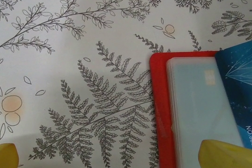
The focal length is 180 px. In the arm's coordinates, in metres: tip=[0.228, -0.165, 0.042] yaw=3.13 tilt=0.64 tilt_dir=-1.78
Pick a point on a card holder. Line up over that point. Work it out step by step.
Card holder: pixel (160, 126)
Going straight down, the gripper lands at: (101, 142)
Error right in the picture ≈ 0.040 m
Error up in the picture ≈ 0.010 m
Picture right, in the arm's axes = (cos(yaw), sin(yaw)) = (cos(3.13), sin(3.13)) = (-1.000, 0.012)
Picture up, in the arm's axes = (-sin(yaw), cos(yaw)) = (-0.012, -1.000)
Move = error right · picture right + error up · picture up = 0.040 · (-1.000, 0.012) + 0.010 · (-0.012, -1.000) = (-0.040, -0.010) m
Goal = tip + move = (0.228, -0.165) + (-0.040, -0.010) = (0.188, -0.175) m
Distance to move = √((-0.040)² + (-0.010)²) = 0.041 m
Lined up before the move (within 0.02 m)? 0.041 ≥ 0.02, so no
